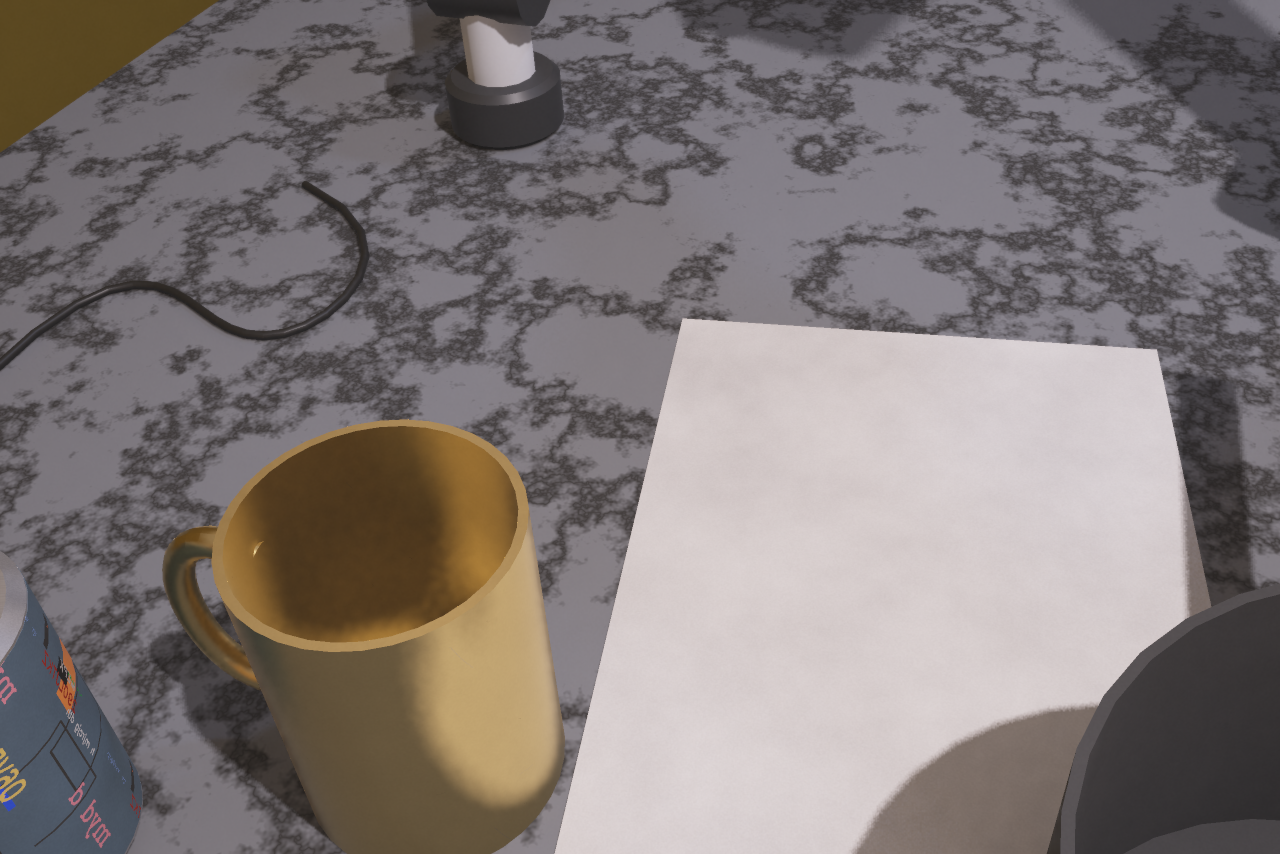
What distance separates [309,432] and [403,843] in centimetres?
22.6

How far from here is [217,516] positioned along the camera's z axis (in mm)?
517

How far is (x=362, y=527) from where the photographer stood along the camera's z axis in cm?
40.5

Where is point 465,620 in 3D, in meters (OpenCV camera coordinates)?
(-0.046, 0.051, 0.326)

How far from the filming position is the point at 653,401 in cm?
55.7

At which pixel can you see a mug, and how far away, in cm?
(377, 566), 41.9 cm

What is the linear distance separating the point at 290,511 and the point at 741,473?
204mm

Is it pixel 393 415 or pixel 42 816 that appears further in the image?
pixel 393 415

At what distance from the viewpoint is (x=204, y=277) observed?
64.8 centimetres

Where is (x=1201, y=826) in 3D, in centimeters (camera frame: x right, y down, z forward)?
(17.6, 12.5, 38.8)

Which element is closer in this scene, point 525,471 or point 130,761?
point 130,761

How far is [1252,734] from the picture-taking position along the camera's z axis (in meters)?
0.357

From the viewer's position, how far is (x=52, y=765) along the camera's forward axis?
1.174 ft

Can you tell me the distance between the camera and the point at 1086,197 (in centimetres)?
66.3

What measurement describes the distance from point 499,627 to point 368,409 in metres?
0.247

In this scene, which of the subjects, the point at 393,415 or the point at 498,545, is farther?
the point at 393,415

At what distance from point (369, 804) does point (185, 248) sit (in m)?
0.403

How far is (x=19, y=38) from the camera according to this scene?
755 millimetres
